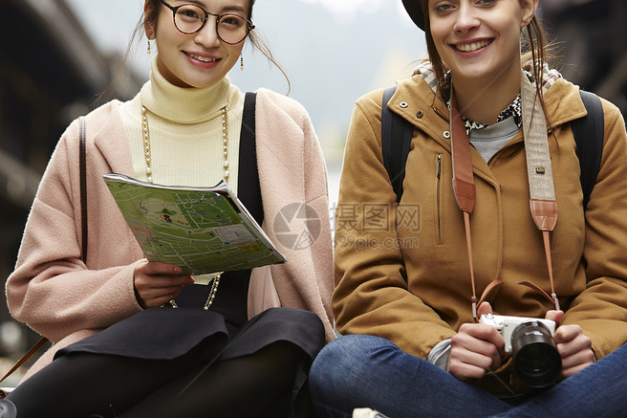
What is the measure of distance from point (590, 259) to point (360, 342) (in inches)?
32.4

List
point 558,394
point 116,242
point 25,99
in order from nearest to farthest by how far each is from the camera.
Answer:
point 558,394, point 116,242, point 25,99

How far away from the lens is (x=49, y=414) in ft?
16.9

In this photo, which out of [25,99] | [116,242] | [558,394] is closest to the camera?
[558,394]

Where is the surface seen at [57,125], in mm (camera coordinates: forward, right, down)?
(33268, -4026, -1309)

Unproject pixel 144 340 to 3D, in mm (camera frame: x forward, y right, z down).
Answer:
(5329, -426, 331)

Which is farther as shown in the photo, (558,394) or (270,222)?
(270,222)

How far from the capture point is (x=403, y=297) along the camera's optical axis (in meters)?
5.66

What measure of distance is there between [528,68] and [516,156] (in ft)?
1.64

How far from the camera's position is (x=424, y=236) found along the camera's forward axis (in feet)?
19.1

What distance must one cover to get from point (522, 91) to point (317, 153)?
77 cm

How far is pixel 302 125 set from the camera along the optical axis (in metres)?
6.55

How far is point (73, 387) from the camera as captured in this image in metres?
5.19

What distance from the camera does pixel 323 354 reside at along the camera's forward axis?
5.40 metres

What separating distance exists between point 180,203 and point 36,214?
3.90 ft

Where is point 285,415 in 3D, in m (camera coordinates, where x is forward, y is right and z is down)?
(5.61, -0.08, 0.55)

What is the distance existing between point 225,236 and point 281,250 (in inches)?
40.8

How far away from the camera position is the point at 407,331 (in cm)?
547

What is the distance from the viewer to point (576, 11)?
27753 millimetres

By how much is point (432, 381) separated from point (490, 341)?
0.22m

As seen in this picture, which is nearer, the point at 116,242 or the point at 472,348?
the point at 472,348

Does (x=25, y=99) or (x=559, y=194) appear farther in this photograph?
(x=25, y=99)

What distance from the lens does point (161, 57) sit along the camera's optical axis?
20.9 ft
